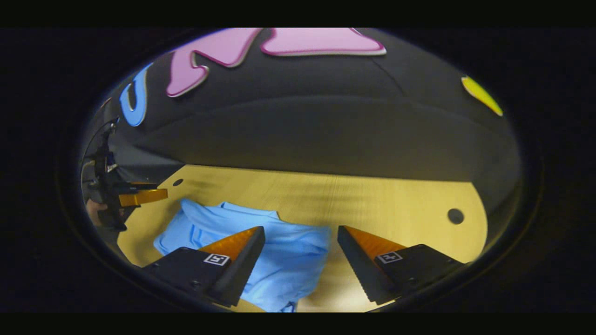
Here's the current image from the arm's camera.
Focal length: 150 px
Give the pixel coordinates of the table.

(396, 204)

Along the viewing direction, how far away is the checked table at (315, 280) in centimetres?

not in view

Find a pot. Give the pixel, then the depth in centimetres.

not in view

